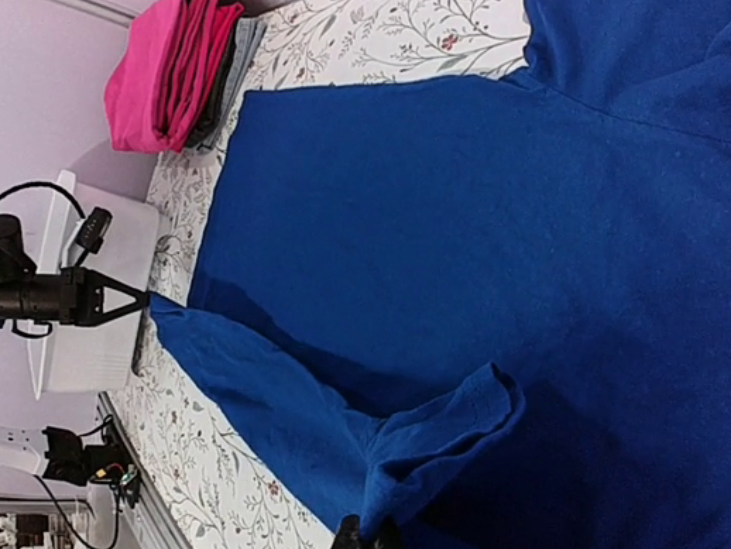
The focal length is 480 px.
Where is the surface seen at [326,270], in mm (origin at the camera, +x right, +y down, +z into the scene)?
(-33, -4, 404)

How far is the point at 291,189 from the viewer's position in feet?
1.524

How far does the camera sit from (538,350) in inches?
10.10

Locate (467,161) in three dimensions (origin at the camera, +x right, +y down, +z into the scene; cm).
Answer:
(6.9, -7.6, 31.4)

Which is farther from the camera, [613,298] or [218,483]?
[218,483]

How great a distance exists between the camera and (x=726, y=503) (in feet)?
0.523

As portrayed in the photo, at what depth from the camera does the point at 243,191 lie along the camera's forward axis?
0.539 meters

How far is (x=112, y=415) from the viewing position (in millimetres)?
780

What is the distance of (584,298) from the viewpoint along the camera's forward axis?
242 millimetres

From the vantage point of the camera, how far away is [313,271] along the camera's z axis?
41.6 centimetres

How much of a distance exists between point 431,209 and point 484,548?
22.6 cm

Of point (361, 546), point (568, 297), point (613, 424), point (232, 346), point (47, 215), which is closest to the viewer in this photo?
point (361, 546)

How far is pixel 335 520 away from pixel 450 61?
361 mm

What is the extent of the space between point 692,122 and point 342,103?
30.6 cm

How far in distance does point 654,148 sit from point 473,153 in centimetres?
12.4

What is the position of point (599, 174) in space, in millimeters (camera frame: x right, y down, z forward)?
(130, -56, 243)

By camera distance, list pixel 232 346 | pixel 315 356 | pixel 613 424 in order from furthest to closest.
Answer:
pixel 232 346 → pixel 315 356 → pixel 613 424

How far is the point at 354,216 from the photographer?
1.277 ft

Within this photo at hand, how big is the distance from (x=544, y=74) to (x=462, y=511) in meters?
0.278

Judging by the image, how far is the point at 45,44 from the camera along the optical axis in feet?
2.219

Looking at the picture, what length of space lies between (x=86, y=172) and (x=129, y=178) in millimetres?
87

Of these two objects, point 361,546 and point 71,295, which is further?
point 71,295

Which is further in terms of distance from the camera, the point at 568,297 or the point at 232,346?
the point at 232,346
